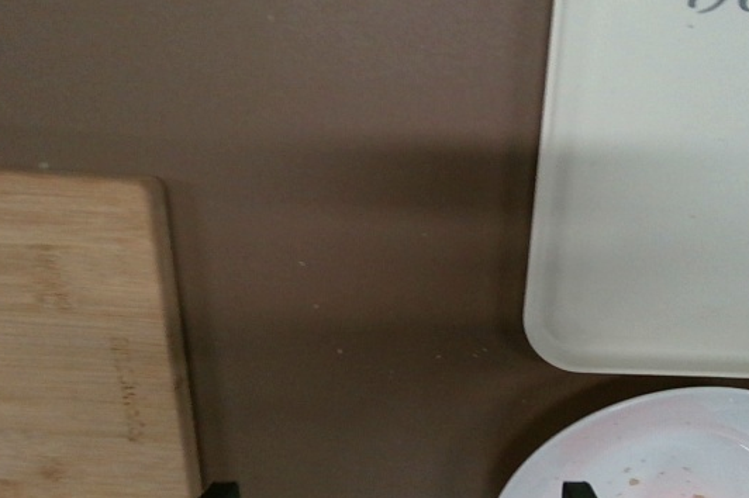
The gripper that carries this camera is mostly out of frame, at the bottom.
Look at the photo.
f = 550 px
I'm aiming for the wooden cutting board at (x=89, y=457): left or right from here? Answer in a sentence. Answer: The lateral correction needed for the wooden cutting board at (x=89, y=457) is to the left.
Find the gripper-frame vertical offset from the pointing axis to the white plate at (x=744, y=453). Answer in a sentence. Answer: The gripper's vertical error to the white plate at (x=744, y=453), expressed in its own frame, is 2.0 inches down.
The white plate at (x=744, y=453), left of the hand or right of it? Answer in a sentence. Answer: Measured against the claw, the white plate at (x=744, y=453) lies right.
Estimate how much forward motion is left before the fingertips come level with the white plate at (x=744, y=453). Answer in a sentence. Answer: The remaining forward travel before the fingers are even with the white plate at (x=744, y=453) is 6.1 inches.
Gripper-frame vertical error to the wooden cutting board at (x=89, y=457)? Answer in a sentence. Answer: The up/down offset of the wooden cutting board at (x=89, y=457) from the tool axis, in gripper coordinates, is 2.0 inches down.
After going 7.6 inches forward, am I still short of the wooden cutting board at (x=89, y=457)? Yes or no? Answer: no
